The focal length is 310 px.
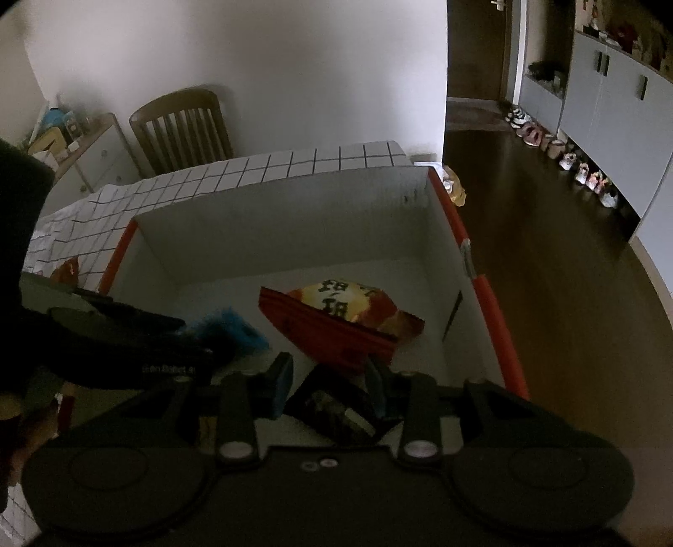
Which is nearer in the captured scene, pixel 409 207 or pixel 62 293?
pixel 62 293

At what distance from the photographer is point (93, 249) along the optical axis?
1.355 ft

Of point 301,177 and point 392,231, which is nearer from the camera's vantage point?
point 301,177

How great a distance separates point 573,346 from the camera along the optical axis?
91.6 cm

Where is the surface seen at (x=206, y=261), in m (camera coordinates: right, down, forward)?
(-0.126, -0.026, 0.301)

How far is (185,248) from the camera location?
285mm

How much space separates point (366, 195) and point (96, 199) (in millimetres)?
576

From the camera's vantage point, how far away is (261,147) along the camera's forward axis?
3.630 ft

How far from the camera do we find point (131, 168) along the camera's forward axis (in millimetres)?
1058

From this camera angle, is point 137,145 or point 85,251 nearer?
point 85,251

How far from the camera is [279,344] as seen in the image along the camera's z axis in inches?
10.64

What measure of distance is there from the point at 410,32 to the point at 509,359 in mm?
1062

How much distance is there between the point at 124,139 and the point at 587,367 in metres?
2.045

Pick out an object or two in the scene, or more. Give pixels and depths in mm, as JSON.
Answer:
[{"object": "wooden chair", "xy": [181, 126], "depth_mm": 974}, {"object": "dark small packet", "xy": [332, 404], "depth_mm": 209}]

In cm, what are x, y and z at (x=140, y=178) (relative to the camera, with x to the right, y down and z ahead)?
(-83.3, -47.5, 113.3)

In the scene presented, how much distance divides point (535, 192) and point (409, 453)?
1.895m

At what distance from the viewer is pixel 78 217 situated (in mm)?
475

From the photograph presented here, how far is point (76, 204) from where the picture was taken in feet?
1.735
